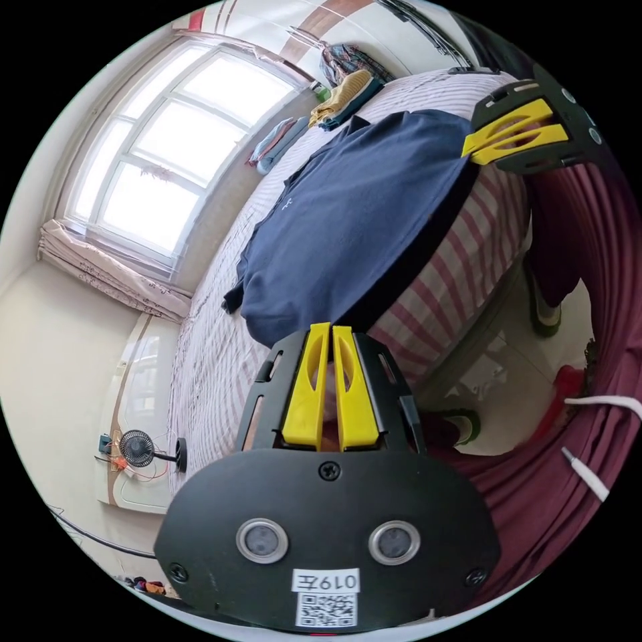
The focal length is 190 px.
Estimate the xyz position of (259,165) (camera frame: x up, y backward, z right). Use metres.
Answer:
(1.274, -1.116, -0.518)

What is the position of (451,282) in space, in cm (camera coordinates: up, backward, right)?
(4.9, -17.8, 14.0)

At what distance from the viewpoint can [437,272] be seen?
0.547 feet

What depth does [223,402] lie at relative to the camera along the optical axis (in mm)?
331

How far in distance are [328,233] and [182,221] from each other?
2.152 metres

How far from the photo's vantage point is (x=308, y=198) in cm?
32.8

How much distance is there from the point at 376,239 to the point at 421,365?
189 mm

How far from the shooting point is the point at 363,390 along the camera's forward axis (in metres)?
0.078

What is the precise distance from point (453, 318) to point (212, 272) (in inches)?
55.10

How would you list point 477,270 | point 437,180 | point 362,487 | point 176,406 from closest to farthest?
point 362,487 < point 437,180 < point 477,270 < point 176,406

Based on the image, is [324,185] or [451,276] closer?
[451,276]

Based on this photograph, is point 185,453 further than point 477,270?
Yes

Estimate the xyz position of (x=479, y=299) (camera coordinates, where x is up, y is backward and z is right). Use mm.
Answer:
(43, -242, 250)

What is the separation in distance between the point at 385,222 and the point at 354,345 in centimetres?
13.8

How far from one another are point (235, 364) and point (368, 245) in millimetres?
319

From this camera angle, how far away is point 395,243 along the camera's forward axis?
0.160 meters

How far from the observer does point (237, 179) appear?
1.324 m

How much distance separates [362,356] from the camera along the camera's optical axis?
0.312 ft

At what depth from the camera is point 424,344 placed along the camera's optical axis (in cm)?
22.1

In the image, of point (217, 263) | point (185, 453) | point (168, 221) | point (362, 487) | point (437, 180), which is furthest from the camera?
point (168, 221)

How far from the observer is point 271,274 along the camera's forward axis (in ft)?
1.096

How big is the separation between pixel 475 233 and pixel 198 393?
2.608 ft

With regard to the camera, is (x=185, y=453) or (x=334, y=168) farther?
(x=185, y=453)
